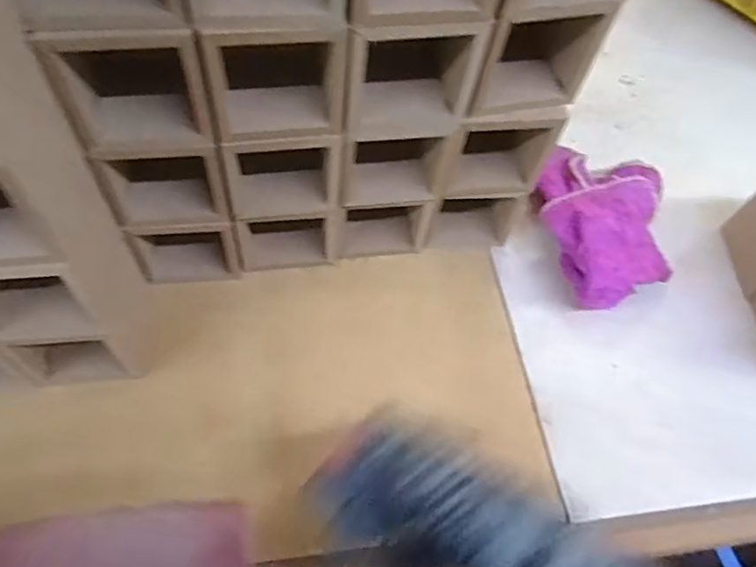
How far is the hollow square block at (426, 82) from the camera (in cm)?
28.0
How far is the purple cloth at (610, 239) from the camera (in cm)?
39.5
